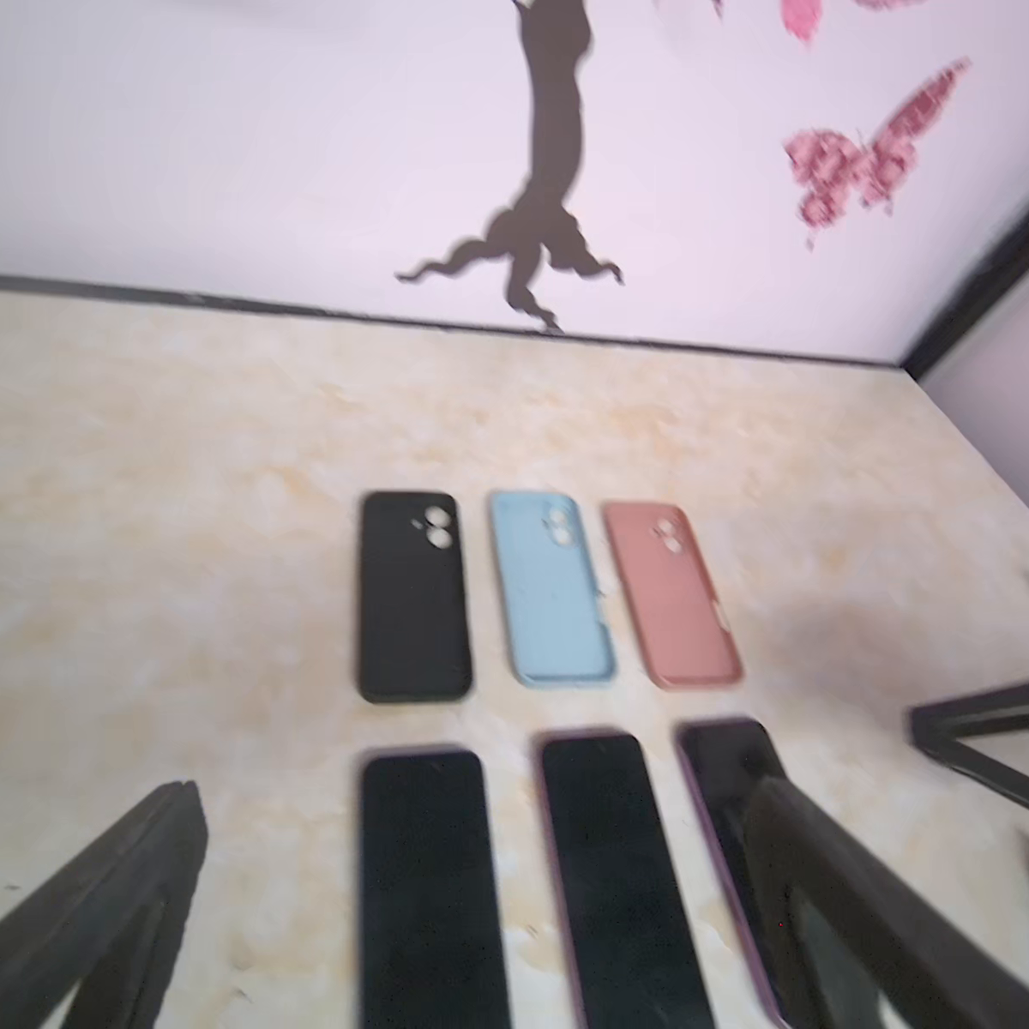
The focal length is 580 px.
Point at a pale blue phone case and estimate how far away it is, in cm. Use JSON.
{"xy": [550, 594], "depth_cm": 42.4}
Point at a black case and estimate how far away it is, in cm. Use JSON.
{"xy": [413, 602], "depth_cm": 39.1}
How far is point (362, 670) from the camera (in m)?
0.354
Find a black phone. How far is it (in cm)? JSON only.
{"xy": [728, 752], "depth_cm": 37.9}
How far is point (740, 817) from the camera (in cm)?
35.5
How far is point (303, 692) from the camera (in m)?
0.343
